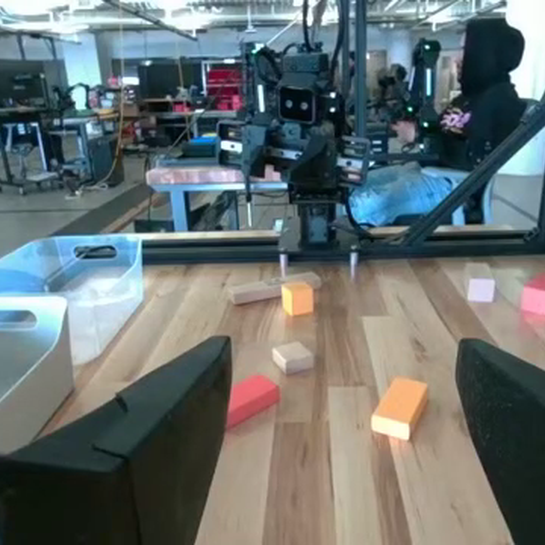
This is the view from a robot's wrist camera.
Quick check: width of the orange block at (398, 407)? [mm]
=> 33 mm
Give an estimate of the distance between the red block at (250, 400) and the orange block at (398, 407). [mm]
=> Estimated: 117 mm.
